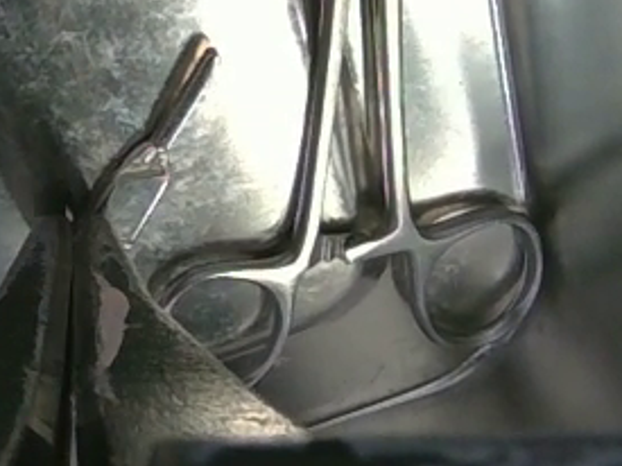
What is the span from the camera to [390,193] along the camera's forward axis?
17.4 cm

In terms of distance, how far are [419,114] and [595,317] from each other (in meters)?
0.050

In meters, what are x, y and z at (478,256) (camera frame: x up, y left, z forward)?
(-0.004, -0.029, 0.191)

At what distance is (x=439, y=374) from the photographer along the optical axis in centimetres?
20.2

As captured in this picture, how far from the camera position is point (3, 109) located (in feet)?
0.465

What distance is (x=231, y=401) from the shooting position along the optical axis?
0.082m

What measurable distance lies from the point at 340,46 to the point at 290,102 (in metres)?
0.012

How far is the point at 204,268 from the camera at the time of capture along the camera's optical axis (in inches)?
6.66

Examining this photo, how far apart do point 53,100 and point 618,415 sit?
0.354 ft

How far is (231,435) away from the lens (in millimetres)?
74

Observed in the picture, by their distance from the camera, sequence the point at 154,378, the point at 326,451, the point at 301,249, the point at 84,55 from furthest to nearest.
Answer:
the point at 301,249 → the point at 84,55 → the point at 154,378 → the point at 326,451

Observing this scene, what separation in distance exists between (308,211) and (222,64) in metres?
0.032

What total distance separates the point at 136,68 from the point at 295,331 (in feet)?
0.208

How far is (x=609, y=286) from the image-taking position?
7.23 inches

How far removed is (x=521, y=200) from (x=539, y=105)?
0.020 metres

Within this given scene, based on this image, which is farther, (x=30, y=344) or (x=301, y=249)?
(x=301, y=249)

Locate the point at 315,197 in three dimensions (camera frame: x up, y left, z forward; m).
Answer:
(0.006, 0.000, 0.167)

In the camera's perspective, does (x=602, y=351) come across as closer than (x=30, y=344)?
No

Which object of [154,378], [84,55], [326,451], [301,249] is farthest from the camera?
[301,249]

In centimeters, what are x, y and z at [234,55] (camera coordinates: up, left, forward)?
(2.7, 1.2, 14.9)

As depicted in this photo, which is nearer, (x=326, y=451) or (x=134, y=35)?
(x=326, y=451)

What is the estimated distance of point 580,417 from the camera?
0.624ft

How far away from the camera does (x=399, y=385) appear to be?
7.90 inches
